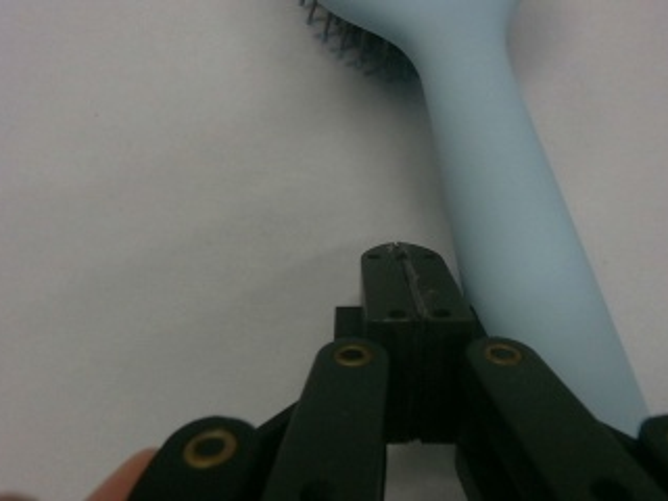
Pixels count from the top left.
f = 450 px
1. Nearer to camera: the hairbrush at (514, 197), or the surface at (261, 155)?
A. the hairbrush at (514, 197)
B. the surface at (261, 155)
A
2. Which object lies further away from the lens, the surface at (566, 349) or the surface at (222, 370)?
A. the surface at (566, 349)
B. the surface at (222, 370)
B
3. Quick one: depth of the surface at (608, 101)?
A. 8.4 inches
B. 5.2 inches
B
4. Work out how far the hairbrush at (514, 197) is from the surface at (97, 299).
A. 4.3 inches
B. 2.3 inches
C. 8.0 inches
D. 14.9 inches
A
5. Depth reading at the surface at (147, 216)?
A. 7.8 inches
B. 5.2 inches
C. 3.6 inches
B
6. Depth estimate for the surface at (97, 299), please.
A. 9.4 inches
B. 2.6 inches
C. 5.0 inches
C
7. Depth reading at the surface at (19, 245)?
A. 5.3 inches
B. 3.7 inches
A
